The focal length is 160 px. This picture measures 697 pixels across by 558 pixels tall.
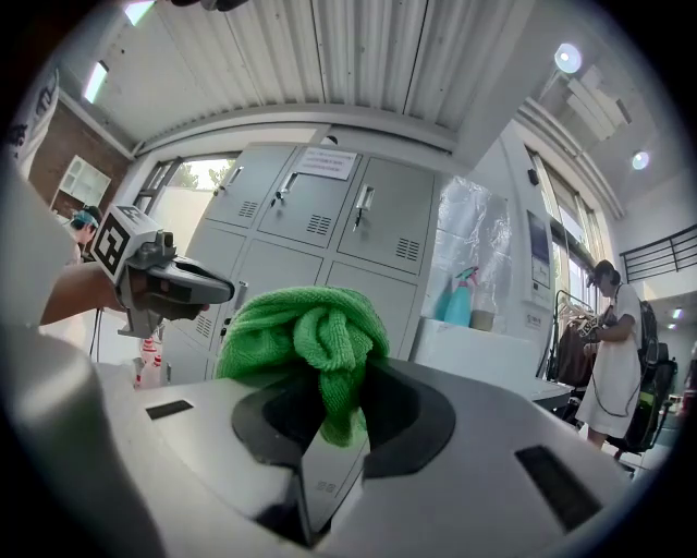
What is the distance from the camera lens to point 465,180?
64.4cm

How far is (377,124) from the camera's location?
43.63 inches

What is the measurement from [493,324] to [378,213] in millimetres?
564

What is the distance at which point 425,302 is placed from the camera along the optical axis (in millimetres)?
545

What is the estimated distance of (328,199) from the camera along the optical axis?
0.54 metres

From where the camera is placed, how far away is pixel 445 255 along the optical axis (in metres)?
0.57

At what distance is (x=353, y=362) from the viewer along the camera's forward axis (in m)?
0.09

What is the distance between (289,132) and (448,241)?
1.75 metres

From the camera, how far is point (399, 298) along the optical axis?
0.47m

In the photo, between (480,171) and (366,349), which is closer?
(366,349)

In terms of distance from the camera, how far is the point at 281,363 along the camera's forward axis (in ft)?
0.28

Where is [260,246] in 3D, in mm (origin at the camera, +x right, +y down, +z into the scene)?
(-297, -101, 513)

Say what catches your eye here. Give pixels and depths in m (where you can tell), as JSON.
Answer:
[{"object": "lockers", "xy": [327, 234], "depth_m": 0.514}, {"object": "person", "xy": [609, 360]}, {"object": "blue spray bottle", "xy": [460, 298], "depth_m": 0.484}]

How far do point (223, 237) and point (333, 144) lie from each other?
623 mm

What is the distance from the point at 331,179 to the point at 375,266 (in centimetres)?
36.6

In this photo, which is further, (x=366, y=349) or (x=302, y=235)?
(x=302, y=235)

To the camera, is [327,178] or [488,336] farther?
[327,178]

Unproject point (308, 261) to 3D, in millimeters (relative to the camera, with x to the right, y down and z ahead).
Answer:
(-124, -49, 499)
